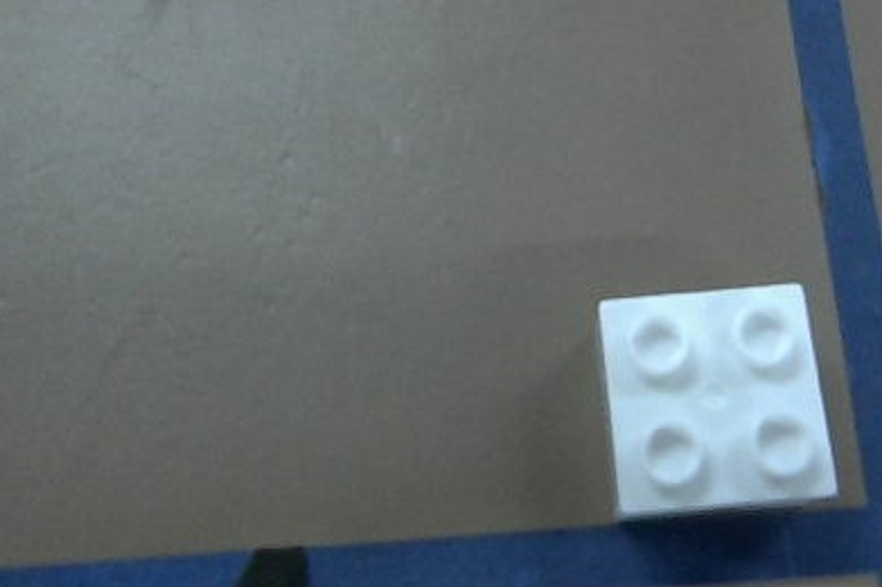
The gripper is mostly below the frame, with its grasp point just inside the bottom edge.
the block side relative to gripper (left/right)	Right.
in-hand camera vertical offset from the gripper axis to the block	Up by 3.1 centimeters.
